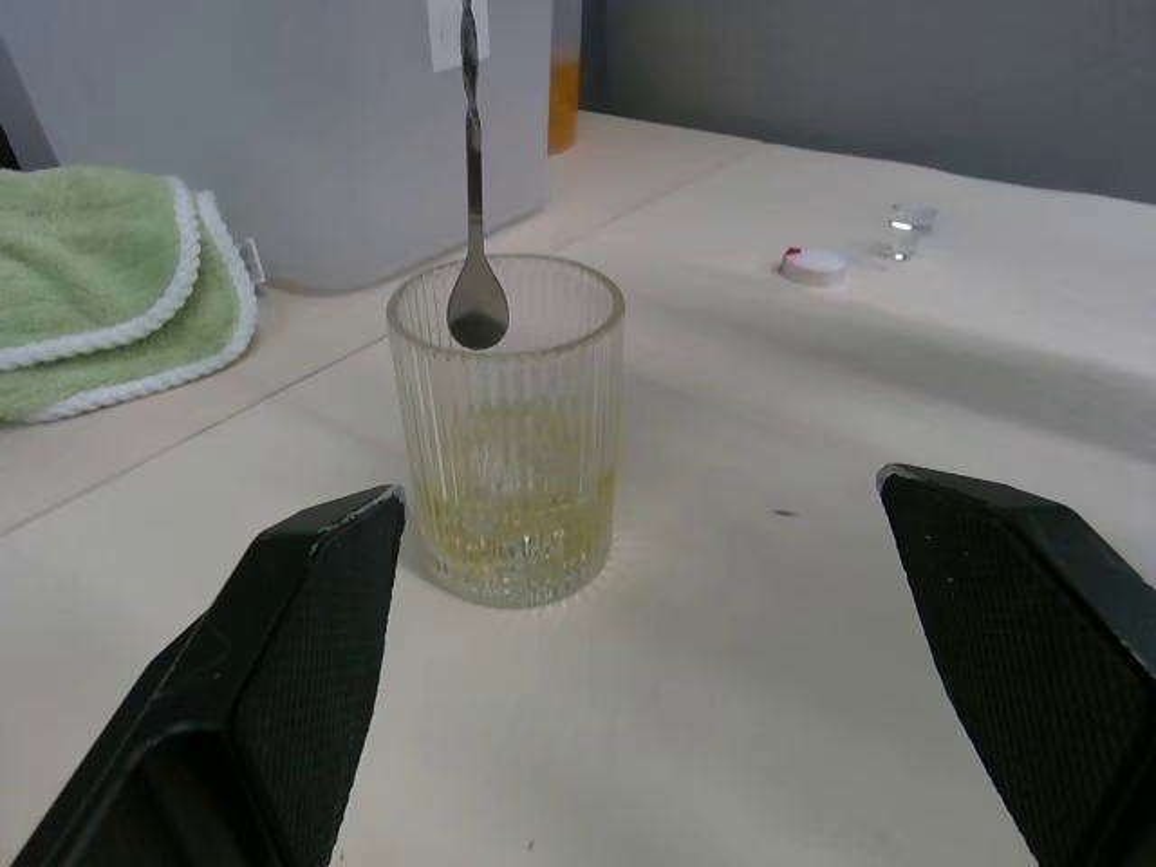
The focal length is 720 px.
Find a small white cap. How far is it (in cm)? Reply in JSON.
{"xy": [808, 266], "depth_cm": 43.5}
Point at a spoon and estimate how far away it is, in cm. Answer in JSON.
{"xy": [479, 307], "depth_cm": 22.4}
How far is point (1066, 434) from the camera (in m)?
0.311
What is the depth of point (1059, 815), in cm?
6.6
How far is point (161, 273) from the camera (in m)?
0.339
